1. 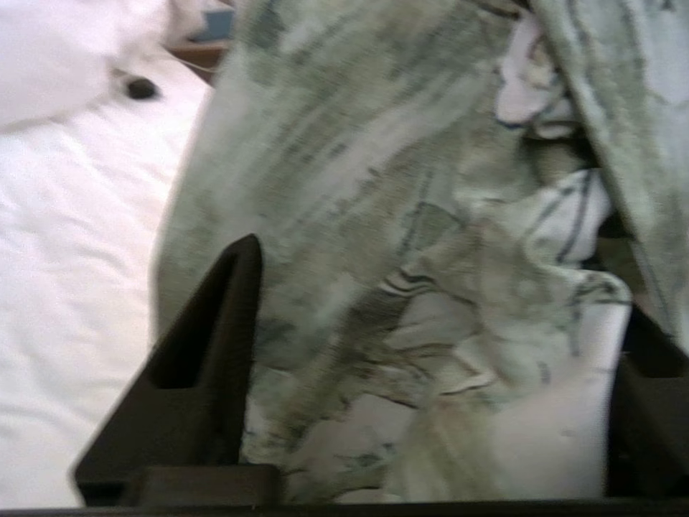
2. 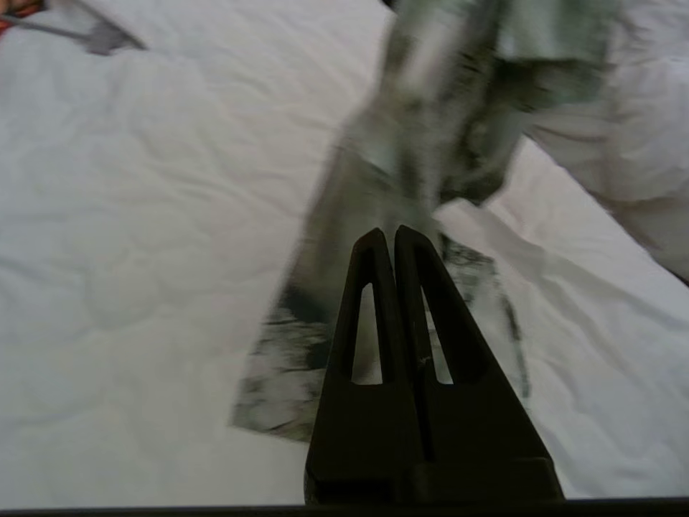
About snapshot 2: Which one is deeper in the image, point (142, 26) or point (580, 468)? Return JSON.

{"estimate": "point (142, 26)"}

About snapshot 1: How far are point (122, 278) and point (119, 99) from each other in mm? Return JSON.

{"estimate_mm": 510}

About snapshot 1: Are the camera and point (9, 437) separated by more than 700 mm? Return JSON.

{"estimate": false}

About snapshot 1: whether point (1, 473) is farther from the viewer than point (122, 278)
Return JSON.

{"estimate": false}

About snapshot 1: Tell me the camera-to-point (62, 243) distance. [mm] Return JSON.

{"estimate_mm": 600}

